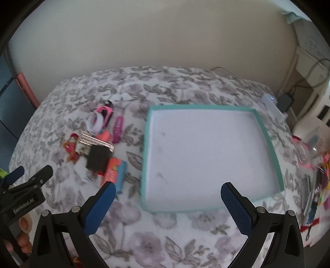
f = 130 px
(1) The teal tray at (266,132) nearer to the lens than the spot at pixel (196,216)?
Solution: No
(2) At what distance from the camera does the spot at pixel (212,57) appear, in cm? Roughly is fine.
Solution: 42 cm
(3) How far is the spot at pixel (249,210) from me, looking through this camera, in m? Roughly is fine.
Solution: 0.06 m
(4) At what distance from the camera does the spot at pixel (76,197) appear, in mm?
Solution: 216 mm
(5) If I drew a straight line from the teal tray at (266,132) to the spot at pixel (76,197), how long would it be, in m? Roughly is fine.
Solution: 0.48 m
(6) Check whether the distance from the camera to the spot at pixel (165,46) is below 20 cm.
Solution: No
